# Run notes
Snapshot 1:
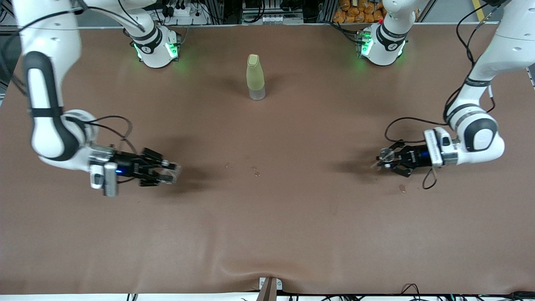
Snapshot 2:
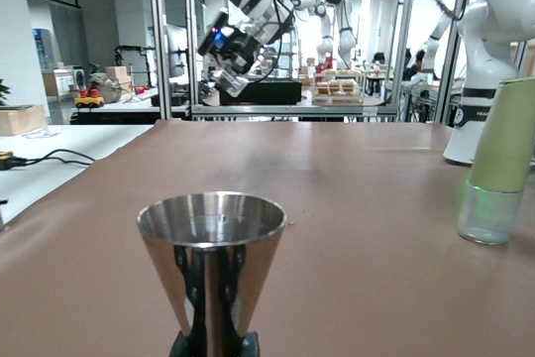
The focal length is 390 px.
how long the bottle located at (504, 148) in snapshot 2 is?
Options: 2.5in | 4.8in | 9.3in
9.3in
